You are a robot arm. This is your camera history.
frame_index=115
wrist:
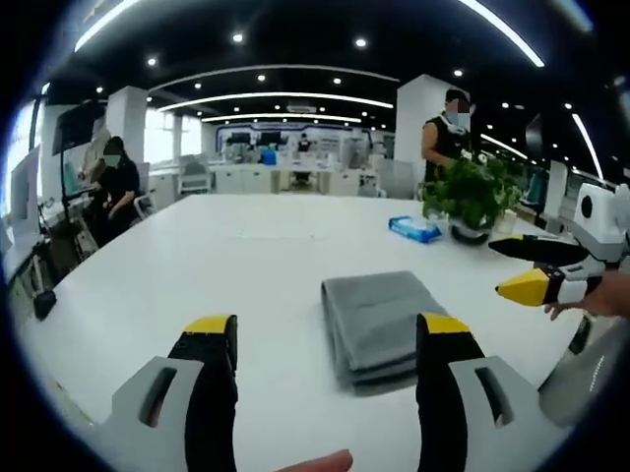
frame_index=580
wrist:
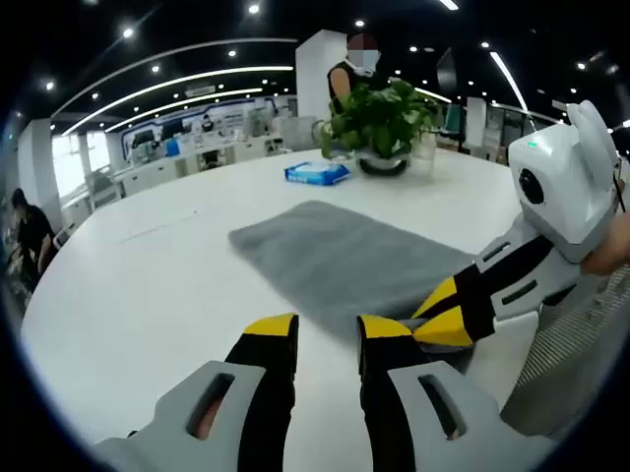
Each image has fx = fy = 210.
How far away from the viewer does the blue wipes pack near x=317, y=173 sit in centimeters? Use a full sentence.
Along the camera's viewing axis, the blue wipes pack near x=317, y=173 is 53.9 centimetres out.

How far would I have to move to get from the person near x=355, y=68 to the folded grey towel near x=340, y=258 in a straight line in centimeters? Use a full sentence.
The Euclidean distance from the person near x=355, y=68 to the folded grey towel near x=340, y=258 measures 156.9 centimetres.

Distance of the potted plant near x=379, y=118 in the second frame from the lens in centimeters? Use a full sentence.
The distance between the lens and the potted plant near x=379, y=118 in the second frame is 49.2 centimetres.

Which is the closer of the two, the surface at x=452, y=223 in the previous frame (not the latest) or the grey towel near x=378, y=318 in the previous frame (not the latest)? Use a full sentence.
Looking at the surface at x=452, y=223 in the previous frame (not the latest) and the grey towel near x=378, y=318 in the previous frame (not the latest), the camera sits closer to the grey towel near x=378, y=318 in the previous frame (not the latest).

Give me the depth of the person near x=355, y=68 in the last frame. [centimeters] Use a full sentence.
Seen from the camera, the person near x=355, y=68 in the last frame lies at a depth of 121.8 centimetres.

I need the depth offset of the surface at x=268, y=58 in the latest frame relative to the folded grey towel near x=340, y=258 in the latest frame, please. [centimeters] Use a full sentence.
From the viewpoint, the surface at x=268, y=58 in the latest frame is farther than the folded grey towel near x=340, y=258 in the latest frame by approximately 324.4 centimetres.

